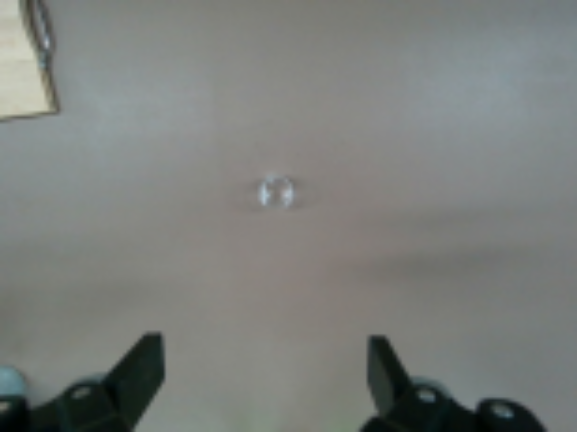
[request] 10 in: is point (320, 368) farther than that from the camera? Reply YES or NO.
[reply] YES
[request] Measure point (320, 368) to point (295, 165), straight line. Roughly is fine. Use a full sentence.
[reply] The distance of point (320, 368) from point (295, 165) is about 14 in.
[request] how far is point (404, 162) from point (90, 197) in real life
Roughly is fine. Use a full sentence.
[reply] Point (404, 162) lies at a distance from point (90, 197) of about 20 in.
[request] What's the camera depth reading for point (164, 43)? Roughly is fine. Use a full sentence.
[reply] Looking through the camera, point (164, 43) is about 20 in away.
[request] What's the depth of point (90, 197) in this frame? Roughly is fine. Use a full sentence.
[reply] The distance between the camera and point (90, 197) comes out to 22 in.
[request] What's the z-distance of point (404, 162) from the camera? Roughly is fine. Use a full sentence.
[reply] The picture puts point (404, 162) at a depth of 21 in.
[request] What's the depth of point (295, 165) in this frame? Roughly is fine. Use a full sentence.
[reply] The estimated depth of point (295, 165) from the camera is 21 in.
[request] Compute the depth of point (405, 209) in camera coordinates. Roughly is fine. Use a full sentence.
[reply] The distance from the camera to point (405, 209) is 22 in.
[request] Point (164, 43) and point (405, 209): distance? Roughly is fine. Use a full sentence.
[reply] Measured in 3D, the distance from point (164, 43) to point (405, 209) is 17 in.
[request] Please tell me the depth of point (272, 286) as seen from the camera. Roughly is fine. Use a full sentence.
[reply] As far as I can tell, point (272, 286) is 23 in from the camera.
